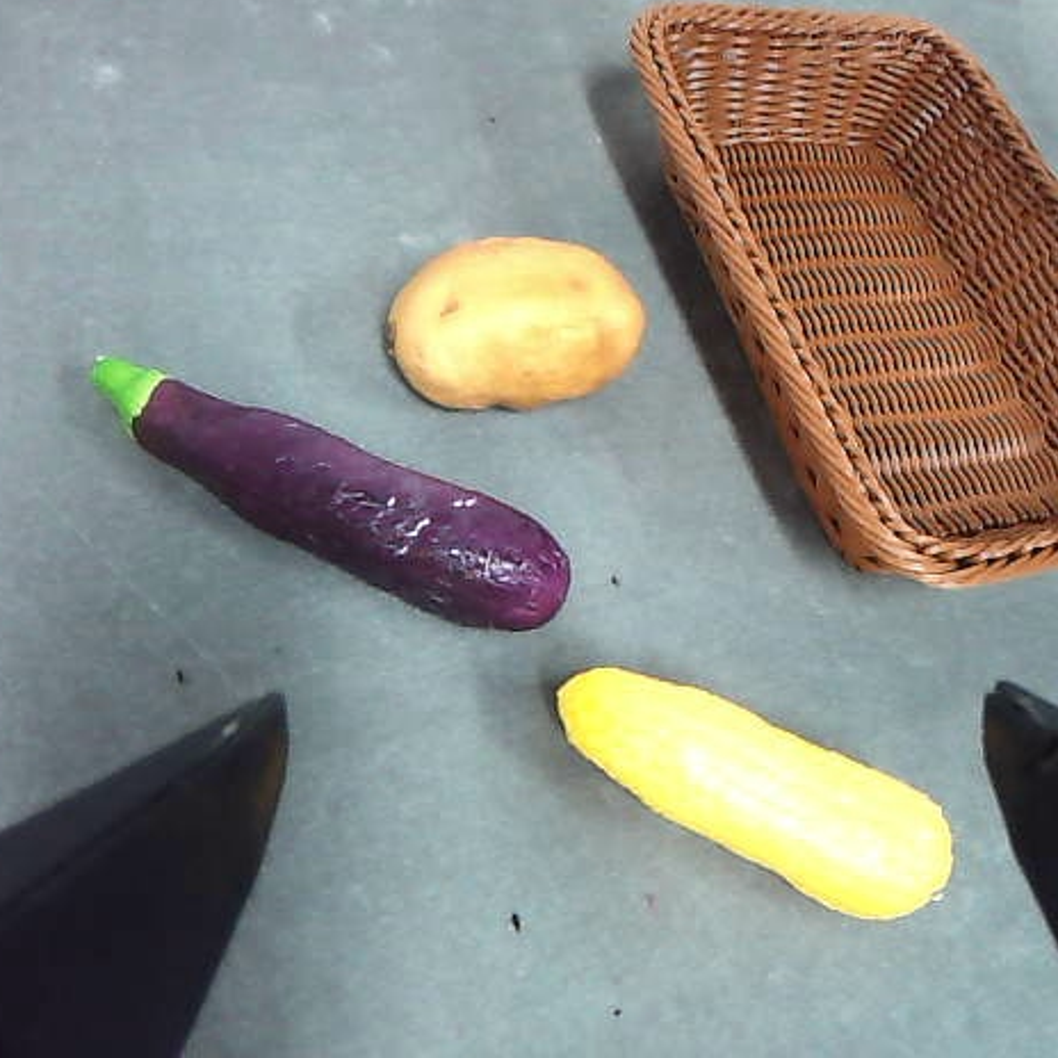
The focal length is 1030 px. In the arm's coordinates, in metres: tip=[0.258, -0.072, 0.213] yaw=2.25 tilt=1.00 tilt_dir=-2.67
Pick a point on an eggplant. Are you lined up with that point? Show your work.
Eggplant: at (338, 498)
Spot straight below the gripper: (428, 1005)
Gap right in the image ≈ -0.049 m
Gap up in the image ≈ 0.136 m
Image right, in the arm's axes = (cos(yaw), sin(yaw)) = (cos(2.25), sin(2.25)) = (-0.628, 0.778)
Image up, in the arm's axes = (-sin(yaw), cos(yaw)) = (-0.778, -0.628)
Move = gap right · image right + gap up · image up = -0.049 · (-0.628, 0.778) + 0.136 · (-0.778, -0.628) = (-0.075, -0.124) m
New position = tip + move = (0.258, -0.072) + (-0.075, -0.124) = (0.183, -0.196) m
Distance to move = √((-0.075)² + (-0.124)²) = 0.145 m
Lined up (within 0.02 m)? 0.145 ≥ 0.02, so no
